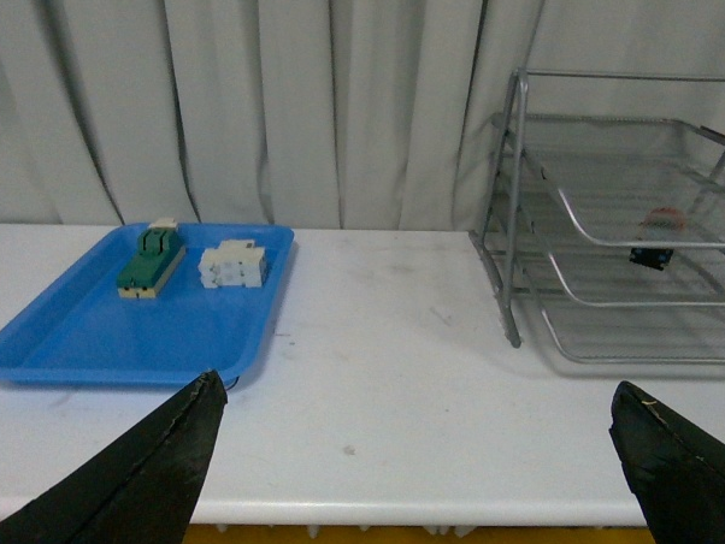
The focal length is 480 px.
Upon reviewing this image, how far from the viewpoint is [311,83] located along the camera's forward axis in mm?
624

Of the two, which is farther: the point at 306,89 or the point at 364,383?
the point at 306,89

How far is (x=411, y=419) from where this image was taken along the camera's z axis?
1.416 feet

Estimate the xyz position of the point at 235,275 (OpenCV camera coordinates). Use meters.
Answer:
(-0.161, 0.004, 0.611)

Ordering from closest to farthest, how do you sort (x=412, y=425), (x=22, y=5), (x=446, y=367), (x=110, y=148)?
(x=412, y=425) → (x=446, y=367) → (x=22, y=5) → (x=110, y=148)

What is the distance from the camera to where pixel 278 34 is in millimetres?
592

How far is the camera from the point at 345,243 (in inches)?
28.86

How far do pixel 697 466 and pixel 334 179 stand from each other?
65.7 cm

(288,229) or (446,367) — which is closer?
(446,367)

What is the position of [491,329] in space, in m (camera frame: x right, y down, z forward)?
(0.149, 0.066, 0.550)

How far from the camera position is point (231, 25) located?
589 millimetres

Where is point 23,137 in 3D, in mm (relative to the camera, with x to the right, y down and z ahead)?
(-486, -192, 689)

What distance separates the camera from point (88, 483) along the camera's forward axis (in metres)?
0.07

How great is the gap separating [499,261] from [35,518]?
661 millimetres

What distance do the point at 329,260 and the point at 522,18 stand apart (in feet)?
1.29

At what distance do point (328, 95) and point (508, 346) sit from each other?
39.1cm

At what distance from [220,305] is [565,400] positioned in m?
0.40

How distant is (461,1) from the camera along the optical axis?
22.51 inches

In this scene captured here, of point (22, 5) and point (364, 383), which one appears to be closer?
point (364, 383)

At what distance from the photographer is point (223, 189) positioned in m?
0.72

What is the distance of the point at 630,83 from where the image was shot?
62.3 centimetres

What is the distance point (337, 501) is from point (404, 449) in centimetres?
7.3

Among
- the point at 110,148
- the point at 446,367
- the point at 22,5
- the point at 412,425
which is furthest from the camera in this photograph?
the point at 110,148
